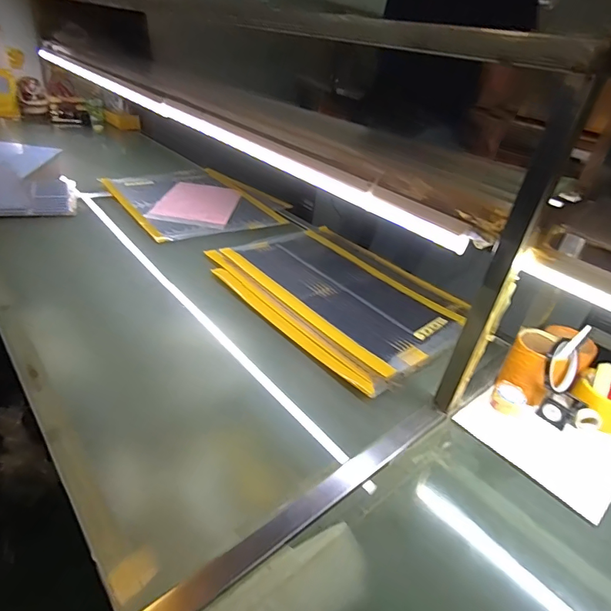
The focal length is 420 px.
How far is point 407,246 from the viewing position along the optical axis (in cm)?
150.7

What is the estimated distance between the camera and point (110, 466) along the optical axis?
0.500 meters

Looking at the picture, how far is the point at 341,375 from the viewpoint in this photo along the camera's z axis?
702 millimetres

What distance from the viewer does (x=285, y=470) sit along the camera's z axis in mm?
586

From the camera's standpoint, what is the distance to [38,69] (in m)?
1.908

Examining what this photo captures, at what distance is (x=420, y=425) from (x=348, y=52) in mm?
2255

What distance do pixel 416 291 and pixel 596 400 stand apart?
0.416 metres

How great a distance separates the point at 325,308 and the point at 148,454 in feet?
1.524

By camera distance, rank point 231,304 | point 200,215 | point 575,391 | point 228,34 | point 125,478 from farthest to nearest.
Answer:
point 228,34 > point 200,215 > point 231,304 > point 575,391 > point 125,478

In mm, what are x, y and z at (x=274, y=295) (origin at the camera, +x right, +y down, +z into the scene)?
(-67, -22, 897)

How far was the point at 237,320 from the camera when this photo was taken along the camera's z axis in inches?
34.24

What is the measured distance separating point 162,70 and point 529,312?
1.948 meters

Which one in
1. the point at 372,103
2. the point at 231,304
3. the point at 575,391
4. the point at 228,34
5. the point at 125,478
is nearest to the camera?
the point at 125,478

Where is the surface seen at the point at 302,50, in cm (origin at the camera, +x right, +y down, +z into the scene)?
(-1.4, -139.4, 228.9)

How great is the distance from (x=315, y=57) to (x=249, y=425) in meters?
2.292

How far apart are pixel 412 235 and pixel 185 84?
145.6cm

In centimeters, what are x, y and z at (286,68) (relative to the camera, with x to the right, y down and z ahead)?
(-10.4, -133.1, 235.2)

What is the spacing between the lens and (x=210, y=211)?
124.3cm

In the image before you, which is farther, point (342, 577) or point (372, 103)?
point (372, 103)

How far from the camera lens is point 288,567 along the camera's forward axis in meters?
0.444

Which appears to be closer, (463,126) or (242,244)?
(242,244)

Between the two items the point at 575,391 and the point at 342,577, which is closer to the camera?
the point at 342,577

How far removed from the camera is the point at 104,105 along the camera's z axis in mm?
2111
